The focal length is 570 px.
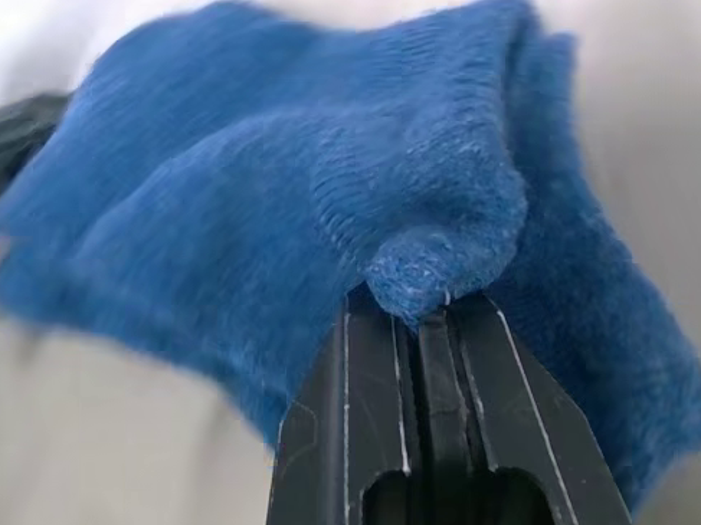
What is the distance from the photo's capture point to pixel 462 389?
6.7 centimetres

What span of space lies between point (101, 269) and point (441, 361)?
0.245ft

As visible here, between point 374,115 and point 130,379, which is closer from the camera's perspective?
point 374,115

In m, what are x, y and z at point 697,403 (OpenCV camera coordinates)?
(0.044, 0.018, 0.073)

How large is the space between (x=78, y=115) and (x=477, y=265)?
0.104 m

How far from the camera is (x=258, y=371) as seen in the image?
0.101 metres

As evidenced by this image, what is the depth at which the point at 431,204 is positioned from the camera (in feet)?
0.288

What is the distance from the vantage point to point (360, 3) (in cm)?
14.4

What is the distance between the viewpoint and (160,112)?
0.126 metres

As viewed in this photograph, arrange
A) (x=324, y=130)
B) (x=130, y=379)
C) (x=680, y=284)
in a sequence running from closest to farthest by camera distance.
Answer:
(x=680, y=284) → (x=324, y=130) → (x=130, y=379)

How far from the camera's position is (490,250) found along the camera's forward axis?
0.266 feet

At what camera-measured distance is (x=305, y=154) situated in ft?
0.342

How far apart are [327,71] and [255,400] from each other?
0.230 feet

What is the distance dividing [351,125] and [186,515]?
0.088 m

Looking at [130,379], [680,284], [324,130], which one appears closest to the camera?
[680,284]

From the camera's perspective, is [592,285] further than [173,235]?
No

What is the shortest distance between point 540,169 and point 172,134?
0.257ft

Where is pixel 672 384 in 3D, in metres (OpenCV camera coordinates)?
(0.041, 0.016, 0.073)

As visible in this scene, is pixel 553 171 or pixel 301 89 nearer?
pixel 553 171

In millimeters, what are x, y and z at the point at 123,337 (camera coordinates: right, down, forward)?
(-52, 17, 131)

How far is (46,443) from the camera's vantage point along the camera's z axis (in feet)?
0.503

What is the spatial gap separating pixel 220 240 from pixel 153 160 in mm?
31

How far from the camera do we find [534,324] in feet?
0.286
